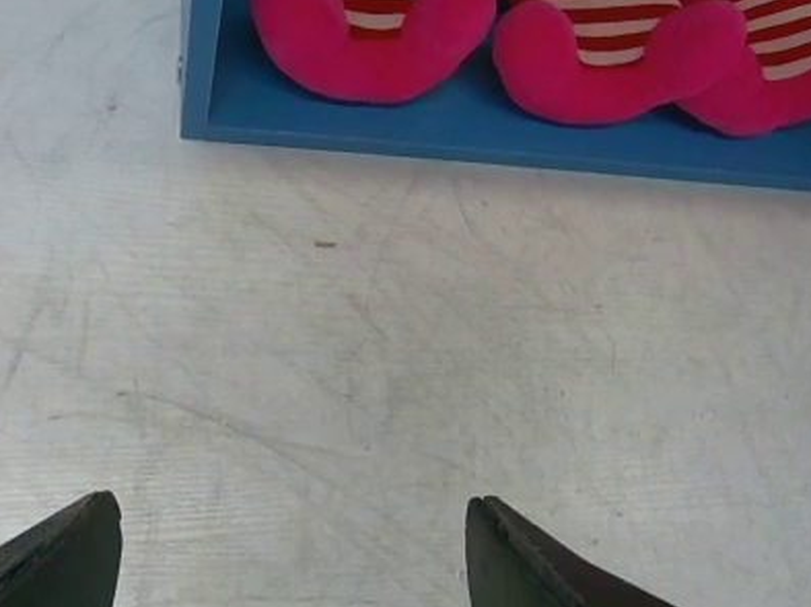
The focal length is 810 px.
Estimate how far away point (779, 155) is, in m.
0.455
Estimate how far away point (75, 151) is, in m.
0.382
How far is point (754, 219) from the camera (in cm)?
45.7
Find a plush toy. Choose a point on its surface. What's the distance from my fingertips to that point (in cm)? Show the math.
Where the fingertips would meet: at (295, 511), depth ≈ 14.9 cm
Plush toy: at (365, 19), depth ≈ 35.6 cm
Forward = object depth - fingertip depth = 35.6 - 14.9 = 20.7 cm
Right of the fingertips ≈ 2.4 cm
Down from the fingertips ≈ -19.4 cm
Distance = √(forward² + right² + down²) = √(20.7² + 2.4² + (-19.4)²) = 28.5 cm
